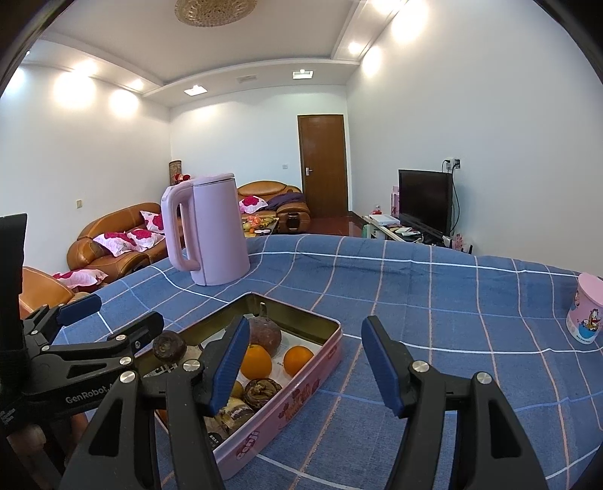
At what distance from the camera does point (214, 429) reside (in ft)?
0.52

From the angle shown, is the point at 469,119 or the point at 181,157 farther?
the point at 181,157

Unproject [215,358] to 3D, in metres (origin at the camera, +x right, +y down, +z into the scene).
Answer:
(-0.036, 0.040, 0.083)

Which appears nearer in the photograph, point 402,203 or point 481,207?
point 481,207

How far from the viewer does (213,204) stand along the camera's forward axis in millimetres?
397

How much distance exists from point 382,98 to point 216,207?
2.84 metres

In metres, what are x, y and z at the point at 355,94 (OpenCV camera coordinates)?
(0.863, -2.793, 3.112)

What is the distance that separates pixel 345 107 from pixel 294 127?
1.10 metres

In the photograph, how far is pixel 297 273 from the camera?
44.9 cm

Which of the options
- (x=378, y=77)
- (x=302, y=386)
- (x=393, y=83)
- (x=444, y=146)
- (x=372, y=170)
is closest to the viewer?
(x=302, y=386)

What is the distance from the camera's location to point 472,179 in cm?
117.0

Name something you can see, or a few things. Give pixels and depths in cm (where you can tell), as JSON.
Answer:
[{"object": "pink printed cup", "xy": [588, 309]}, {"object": "tin", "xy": [302, 396], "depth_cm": 18.3}, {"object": "orange", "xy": [298, 360], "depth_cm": 21.7}]

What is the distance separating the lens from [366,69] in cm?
242.1

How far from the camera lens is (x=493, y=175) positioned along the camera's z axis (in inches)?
38.14

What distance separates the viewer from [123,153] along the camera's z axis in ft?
7.86

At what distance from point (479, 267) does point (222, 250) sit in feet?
1.56

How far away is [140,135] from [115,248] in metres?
2.42

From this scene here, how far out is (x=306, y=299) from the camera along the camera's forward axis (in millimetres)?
375
